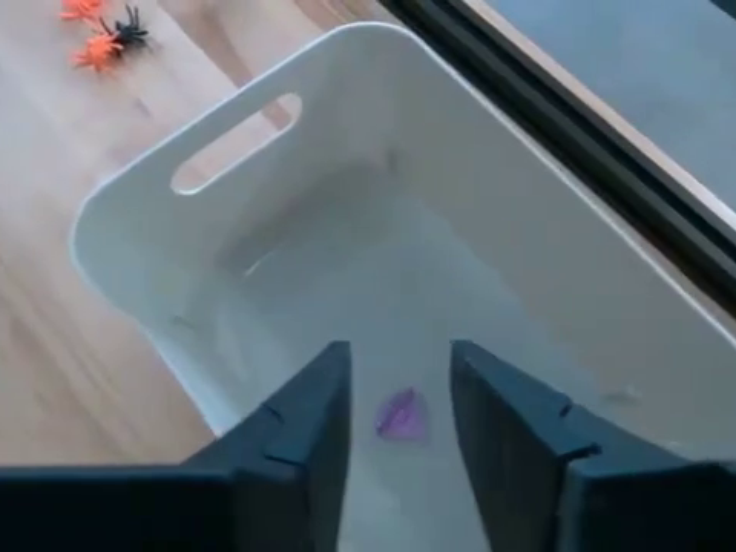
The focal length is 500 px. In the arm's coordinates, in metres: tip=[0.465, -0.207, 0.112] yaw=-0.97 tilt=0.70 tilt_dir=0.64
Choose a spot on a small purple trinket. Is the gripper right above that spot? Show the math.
Small purple trinket: pixel (400, 423)
Spot straight below the gripper: (393, 407)
Gap right in the picture ≈ 0.003 m
Gap up in the picture ≈ -0.006 m
Picture right, in the arm's axes = (cos(yaw), sin(yaw)) = (cos(-0.97), sin(-0.97)) = (0.565, -0.825)
Picture up, in the arm's axes = (-sin(yaw), cos(yaw)) = (0.825, 0.565)
Move = gap right × picture right + gap up × picture up = 0.003 × (0.565, -0.825) + (-0.006) × (0.825, 0.565) = (-0.003, -0.006) m
Goal = tip + move = (0.465, -0.207) + (-0.003, -0.006) = (0.462, -0.213) m
Distance to move = √((-0.003)² + (-0.006)²) = 0.007 m
Lined up (within 0.02 m)? 0.007 < 0.02, so yes
